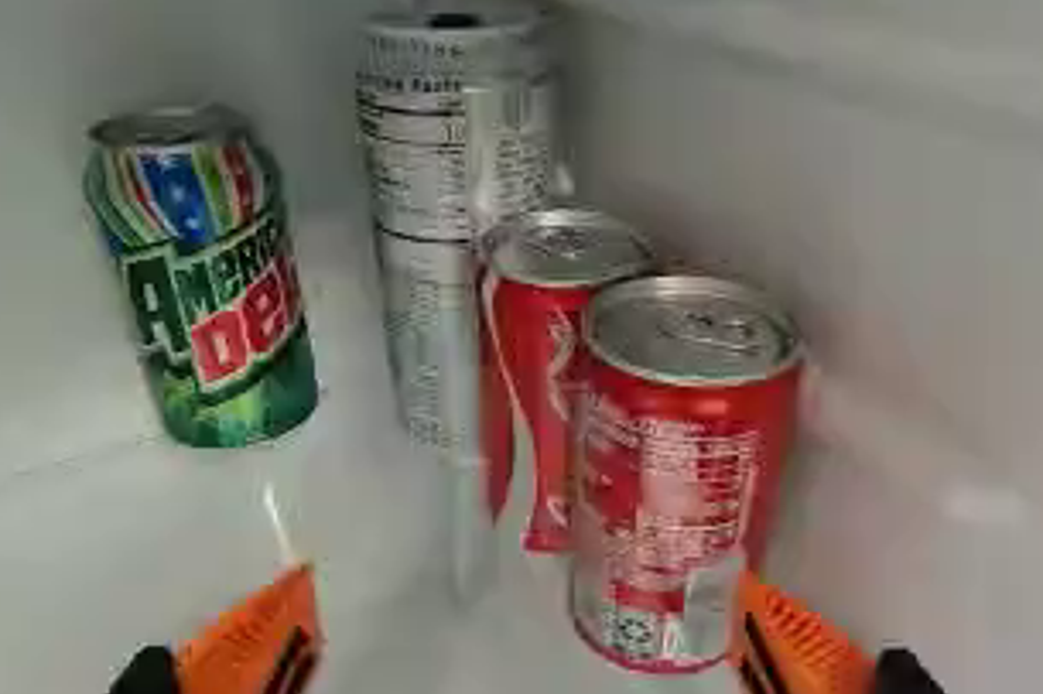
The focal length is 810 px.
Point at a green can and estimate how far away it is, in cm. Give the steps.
Location: (203, 285)
Opposite edges: (125, 292), (296, 258)
Apparent span = √((296 - 125)² + (292 - 258)²) = 174 px
True span ≈ 6.1 cm
Distance from the camera = focal length × true span / apparent span = 810 × 6.1 / 174 = 28.4 cm
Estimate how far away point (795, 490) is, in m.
0.239
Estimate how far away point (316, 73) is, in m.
0.318
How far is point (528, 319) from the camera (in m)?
0.231
